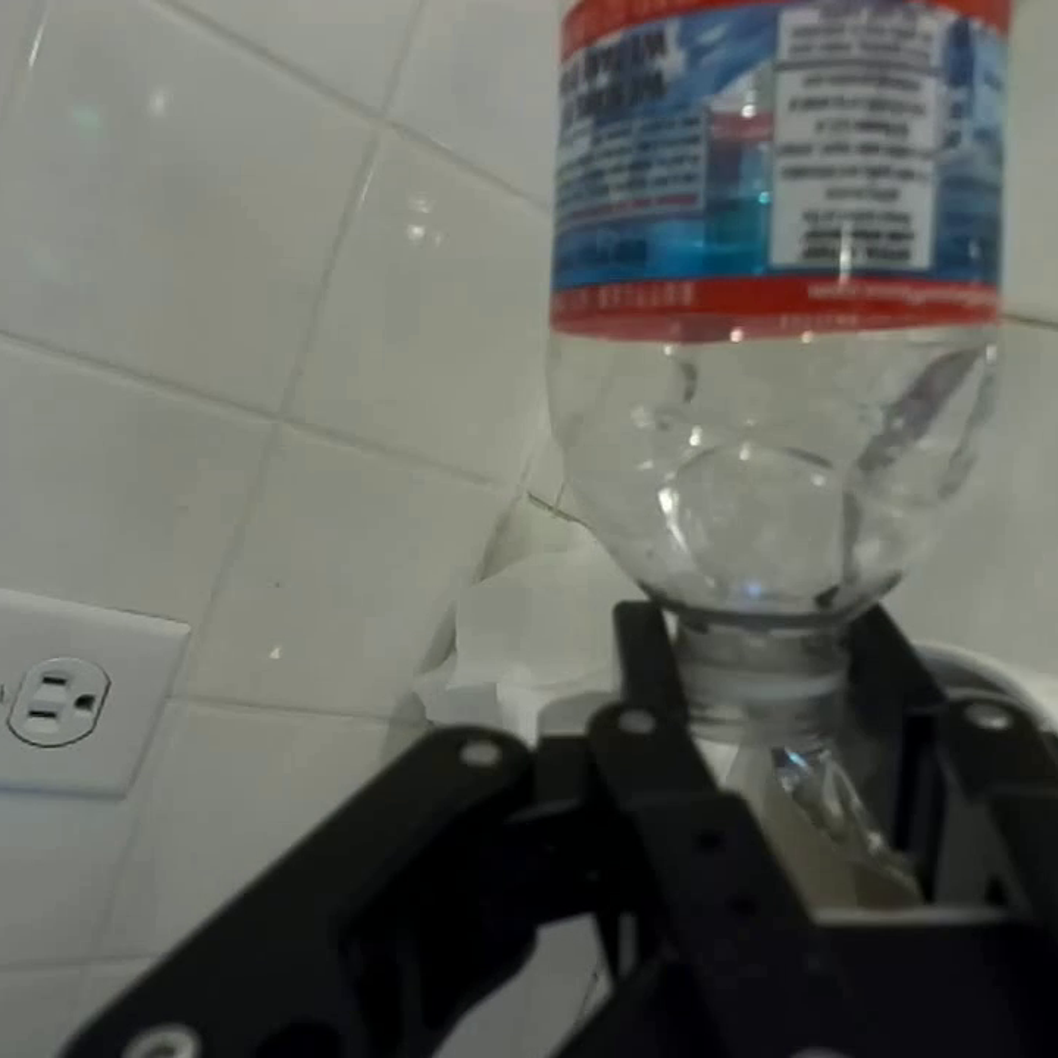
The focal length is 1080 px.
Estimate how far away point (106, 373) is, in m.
0.339
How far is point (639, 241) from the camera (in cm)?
13.6
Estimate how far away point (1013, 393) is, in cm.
30.5
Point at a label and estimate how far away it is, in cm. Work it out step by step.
Pixel: (781, 149)
Endpoints: (557, 171), (1001, 171)
Size in pixels = 1001 − 557 = 444 px
Physical size ≈ 5.7 cm
Depth = focal length × physical size ÷ size in pixels = 1080 × 5.7 ÷ 444 = 13.9 cm
